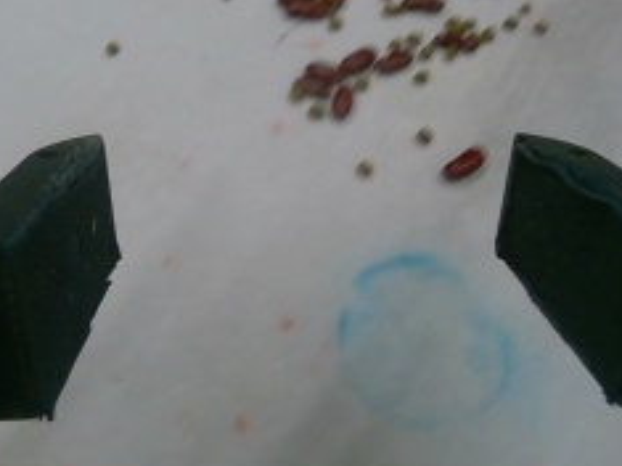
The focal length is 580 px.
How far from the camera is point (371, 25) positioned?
22.3 centimetres

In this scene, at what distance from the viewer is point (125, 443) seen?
0.477 feet

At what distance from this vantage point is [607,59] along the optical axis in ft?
0.688

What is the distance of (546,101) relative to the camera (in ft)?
0.656

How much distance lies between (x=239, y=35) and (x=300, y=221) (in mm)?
91

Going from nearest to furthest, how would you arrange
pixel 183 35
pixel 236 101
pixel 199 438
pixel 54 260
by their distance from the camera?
pixel 54 260, pixel 199 438, pixel 236 101, pixel 183 35

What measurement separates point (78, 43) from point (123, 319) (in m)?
0.127

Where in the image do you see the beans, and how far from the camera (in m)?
(353, 62), 0.208 m

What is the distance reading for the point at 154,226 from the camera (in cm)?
17.9

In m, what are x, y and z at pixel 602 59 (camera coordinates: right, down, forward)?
(0.104, -0.063, 0.210)

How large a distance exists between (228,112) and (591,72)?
0.129 metres

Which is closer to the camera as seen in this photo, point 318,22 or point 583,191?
point 583,191

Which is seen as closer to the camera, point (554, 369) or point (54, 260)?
point (54, 260)

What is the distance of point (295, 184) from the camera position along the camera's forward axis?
186mm

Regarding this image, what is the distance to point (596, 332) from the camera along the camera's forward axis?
3.49 inches

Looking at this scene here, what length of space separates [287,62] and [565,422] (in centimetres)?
14.9

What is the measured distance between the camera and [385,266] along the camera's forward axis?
0.170 metres

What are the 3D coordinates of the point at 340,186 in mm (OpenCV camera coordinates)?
(9, -15, 185)
